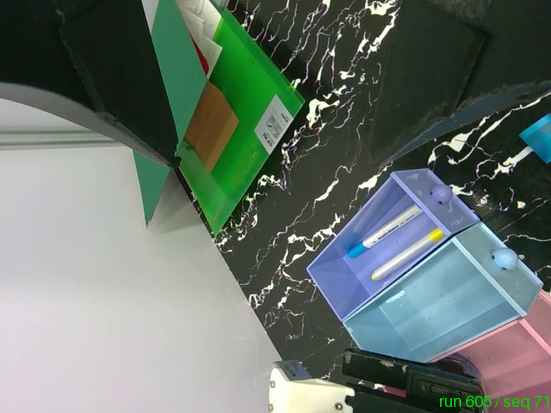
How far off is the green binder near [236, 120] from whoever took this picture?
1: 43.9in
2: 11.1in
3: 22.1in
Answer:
3
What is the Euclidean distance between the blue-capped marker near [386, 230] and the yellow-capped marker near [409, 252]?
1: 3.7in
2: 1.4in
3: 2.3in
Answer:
2
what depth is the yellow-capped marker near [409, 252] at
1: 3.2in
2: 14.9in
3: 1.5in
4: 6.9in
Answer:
2
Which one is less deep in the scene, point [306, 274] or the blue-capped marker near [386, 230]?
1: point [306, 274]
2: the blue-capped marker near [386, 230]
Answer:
2
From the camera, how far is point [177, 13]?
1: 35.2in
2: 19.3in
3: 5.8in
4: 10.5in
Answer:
2
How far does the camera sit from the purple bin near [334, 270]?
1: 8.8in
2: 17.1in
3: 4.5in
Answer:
2
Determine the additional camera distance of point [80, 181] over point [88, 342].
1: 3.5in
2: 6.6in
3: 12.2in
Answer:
2
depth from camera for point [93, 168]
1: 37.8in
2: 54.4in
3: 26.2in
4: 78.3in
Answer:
3
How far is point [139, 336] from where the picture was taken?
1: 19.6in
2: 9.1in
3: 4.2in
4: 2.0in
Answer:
1
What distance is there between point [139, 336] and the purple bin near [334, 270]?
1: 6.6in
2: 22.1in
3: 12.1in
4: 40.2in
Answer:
3
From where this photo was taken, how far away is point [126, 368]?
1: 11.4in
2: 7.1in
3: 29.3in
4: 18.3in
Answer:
4
